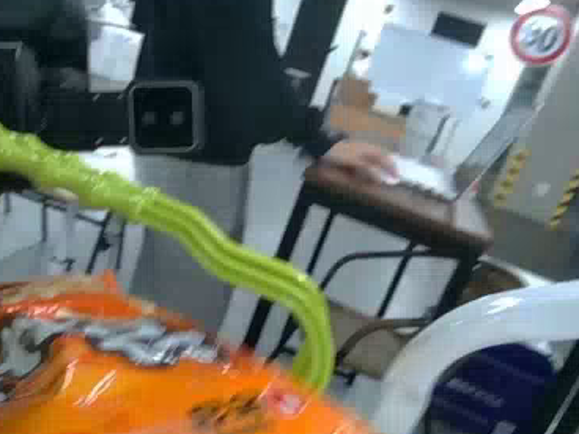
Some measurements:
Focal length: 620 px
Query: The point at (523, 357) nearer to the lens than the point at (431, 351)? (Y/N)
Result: N
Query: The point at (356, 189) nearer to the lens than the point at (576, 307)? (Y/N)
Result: N
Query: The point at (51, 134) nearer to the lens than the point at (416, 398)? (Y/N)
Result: N
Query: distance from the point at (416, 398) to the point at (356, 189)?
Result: Around 91.8 cm
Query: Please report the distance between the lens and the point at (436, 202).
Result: Around 126.7 cm
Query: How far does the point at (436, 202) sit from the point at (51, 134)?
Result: Around 96.2 cm
